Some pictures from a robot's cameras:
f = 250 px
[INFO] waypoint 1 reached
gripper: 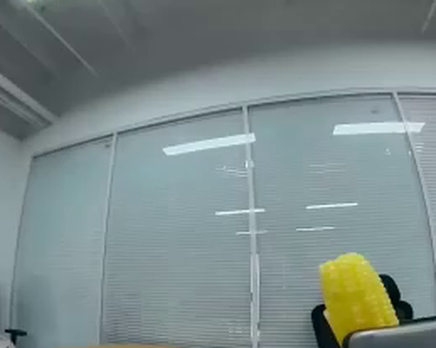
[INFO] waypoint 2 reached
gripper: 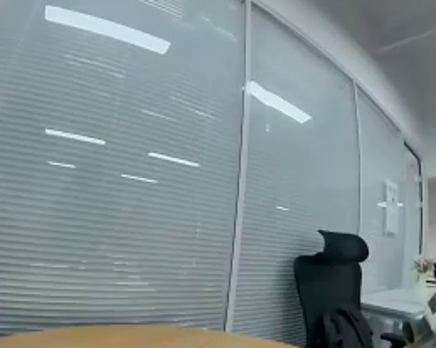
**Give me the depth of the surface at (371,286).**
The depth of the surface at (371,286) is 5.5 ft.

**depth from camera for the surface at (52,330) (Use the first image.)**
From where the picture was taken, the surface at (52,330) is about 5.0 ft away.

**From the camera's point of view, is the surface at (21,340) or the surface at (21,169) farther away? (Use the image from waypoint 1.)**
From the camera's viewpoint, the farther of the surface at (21,169) and the surface at (21,340) is the surface at (21,169).

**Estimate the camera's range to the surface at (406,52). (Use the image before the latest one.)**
The picture puts the surface at (406,52) at a depth of 5.9 ft.

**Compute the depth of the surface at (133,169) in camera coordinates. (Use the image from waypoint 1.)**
The surface at (133,169) lies at roughly 6.3 ft from the camera.

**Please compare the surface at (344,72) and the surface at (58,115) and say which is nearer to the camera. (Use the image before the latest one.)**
For the surface at (344,72) versus the surface at (58,115), closer to the camera is the surface at (344,72).

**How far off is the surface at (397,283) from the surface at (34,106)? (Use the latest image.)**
The surface at (397,283) lies at a distance from the surface at (34,106) of about 9.8 ft.

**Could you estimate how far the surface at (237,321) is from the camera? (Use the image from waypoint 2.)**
From the lens, the surface at (237,321) is about 3.1 ft away.

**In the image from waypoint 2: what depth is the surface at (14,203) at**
The range from the camera to the surface at (14,203) is 2.0 ft.

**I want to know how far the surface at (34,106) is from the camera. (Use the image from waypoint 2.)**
The surface at (34,106) has a depth from the camera of 2.3 ft.

